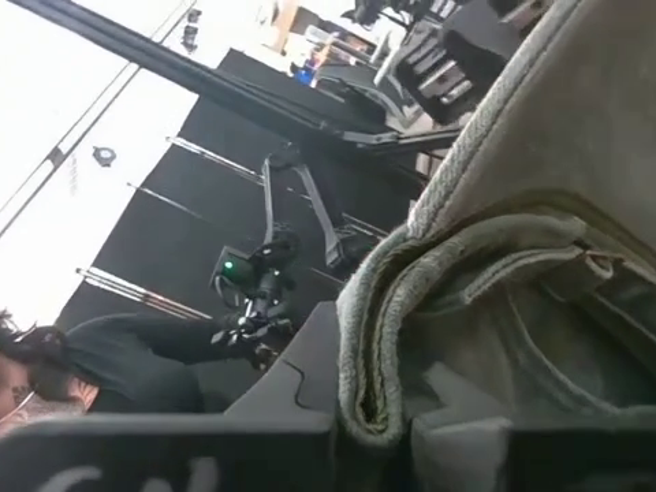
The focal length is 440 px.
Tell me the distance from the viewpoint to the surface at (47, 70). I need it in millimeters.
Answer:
I'd say 2791 millimeters.
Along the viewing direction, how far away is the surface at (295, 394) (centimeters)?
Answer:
The camera is 6.0 centimeters from the surface at (295, 394).
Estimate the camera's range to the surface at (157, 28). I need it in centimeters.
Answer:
Close to 340.9 centimeters.
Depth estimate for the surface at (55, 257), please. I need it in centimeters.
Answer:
Looks like 240.1 centimeters.
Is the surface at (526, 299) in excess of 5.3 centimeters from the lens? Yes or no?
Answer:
Yes.
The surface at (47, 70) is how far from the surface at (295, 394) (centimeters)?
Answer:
348.7 centimeters or so.
